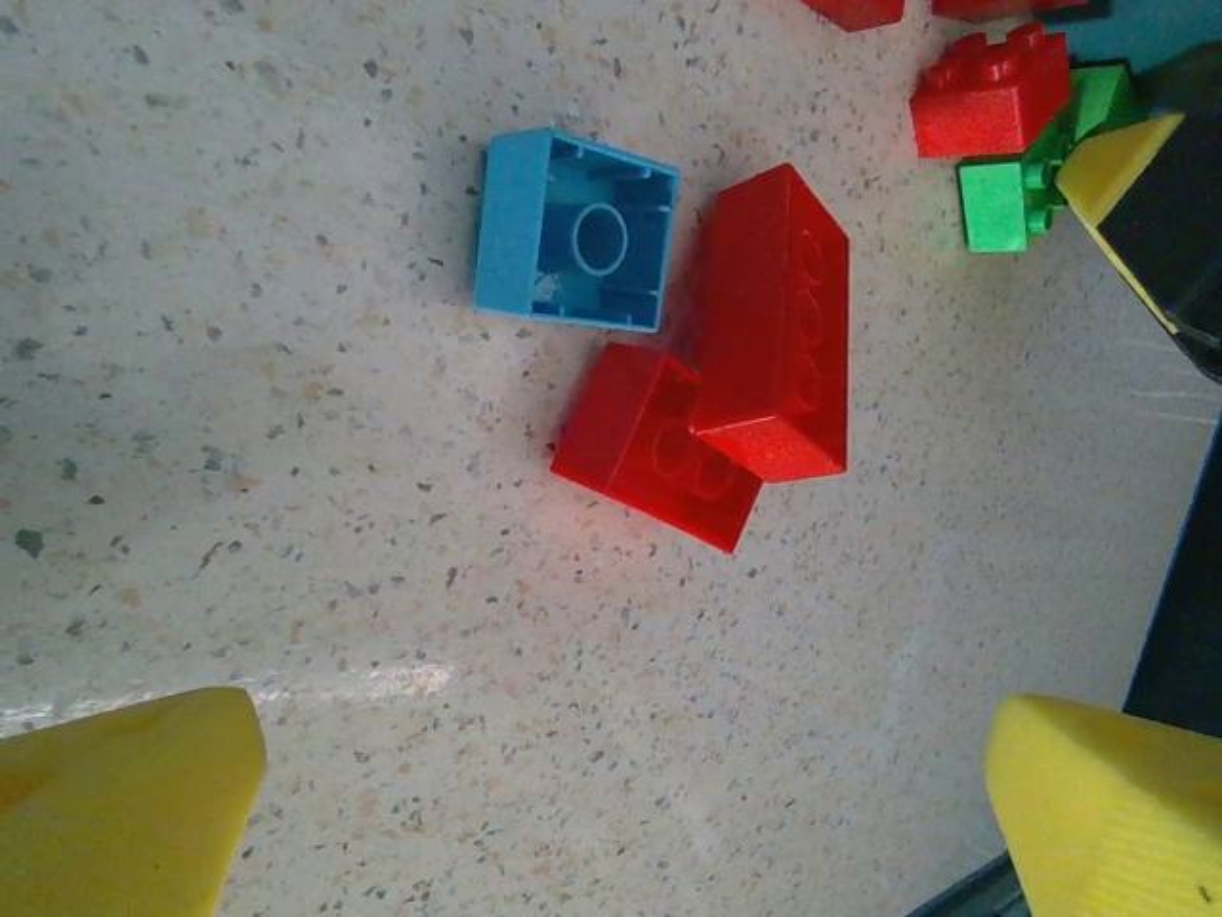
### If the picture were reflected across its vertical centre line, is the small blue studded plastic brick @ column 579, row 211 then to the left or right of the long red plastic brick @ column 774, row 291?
right

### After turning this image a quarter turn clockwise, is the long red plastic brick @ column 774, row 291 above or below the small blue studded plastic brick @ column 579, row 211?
below

